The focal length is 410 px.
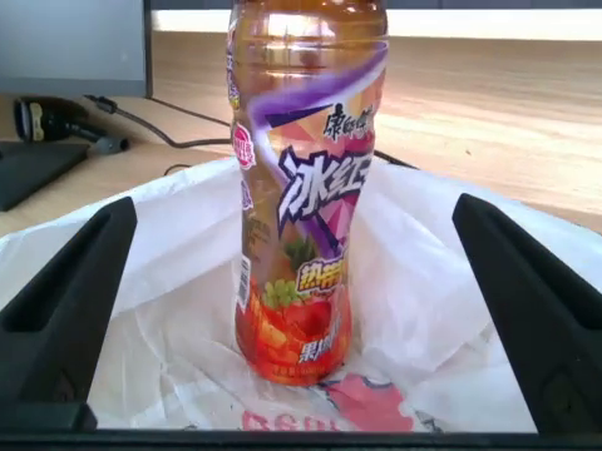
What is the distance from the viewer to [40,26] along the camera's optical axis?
14.64 inches

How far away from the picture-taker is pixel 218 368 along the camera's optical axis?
8.92 inches

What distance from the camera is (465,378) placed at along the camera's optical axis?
20.9 cm

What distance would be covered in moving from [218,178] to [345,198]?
8.9 cm

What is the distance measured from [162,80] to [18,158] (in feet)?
0.660

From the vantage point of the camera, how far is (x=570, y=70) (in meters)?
0.381

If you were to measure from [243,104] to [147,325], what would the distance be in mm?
158

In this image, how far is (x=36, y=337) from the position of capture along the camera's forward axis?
0.225 feet

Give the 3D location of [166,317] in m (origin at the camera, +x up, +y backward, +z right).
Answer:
(-0.058, -0.253, -0.085)

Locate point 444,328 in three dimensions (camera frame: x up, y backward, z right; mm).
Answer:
(-53, -217, 74)

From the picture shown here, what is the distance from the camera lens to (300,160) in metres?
0.157

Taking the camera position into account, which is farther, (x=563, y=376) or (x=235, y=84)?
(x=235, y=84)

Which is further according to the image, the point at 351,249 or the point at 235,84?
the point at 351,249

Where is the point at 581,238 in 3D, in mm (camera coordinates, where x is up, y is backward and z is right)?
(-6, -197, 128)

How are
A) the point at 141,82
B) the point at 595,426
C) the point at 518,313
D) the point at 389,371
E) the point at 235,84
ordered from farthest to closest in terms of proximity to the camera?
the point at 141,82
the point at 389,371
the point at 235,84
the point at 518,313
the point at 595,426

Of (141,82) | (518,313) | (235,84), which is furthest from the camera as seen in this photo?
(141,82)

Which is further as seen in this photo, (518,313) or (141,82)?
(141,82)

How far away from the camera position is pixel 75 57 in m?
0.377

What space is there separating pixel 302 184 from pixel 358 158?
0.025 m

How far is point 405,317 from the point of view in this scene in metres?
0.229

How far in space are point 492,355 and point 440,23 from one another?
0.770 feet

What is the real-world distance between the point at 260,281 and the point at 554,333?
135 millimetres

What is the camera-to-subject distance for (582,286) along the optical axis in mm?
86
